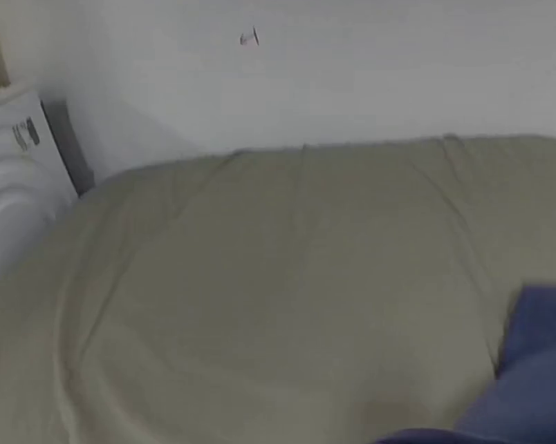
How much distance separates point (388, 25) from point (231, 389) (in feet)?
2.62

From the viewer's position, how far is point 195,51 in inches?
36.95

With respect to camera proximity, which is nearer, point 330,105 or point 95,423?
point 95,423

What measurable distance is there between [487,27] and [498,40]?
37 mm

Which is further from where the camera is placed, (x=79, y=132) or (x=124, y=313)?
(x=79, y=132)

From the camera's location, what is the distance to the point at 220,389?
316mm

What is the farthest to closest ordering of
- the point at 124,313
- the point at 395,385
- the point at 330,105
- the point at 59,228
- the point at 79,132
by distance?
the point at 79,132
the point at 330,105
the point at 59,228
the point at 124,313
the point at 395,385

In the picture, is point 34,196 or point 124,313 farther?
point 34,196

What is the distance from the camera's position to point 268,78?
92.5 cm

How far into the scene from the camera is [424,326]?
1.064 feet

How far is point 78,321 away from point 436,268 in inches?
17.17

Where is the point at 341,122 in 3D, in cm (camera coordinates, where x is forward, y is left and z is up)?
(92.9, -14.6, 24.3)

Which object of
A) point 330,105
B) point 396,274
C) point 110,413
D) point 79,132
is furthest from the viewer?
point 79,132

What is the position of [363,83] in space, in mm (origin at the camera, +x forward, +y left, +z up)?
(868, -184, 326)

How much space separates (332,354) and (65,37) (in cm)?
116.9

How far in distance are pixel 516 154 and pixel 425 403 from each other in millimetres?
578

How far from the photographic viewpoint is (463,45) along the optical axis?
0.76 m

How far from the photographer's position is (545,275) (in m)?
0.34

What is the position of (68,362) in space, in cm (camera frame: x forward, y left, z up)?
(39.4, 24.5, -14.5)

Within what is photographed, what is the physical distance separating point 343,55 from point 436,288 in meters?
0.66

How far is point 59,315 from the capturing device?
48.1cm

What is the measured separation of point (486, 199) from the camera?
50.7 centimetres

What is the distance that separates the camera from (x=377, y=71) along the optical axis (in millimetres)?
846
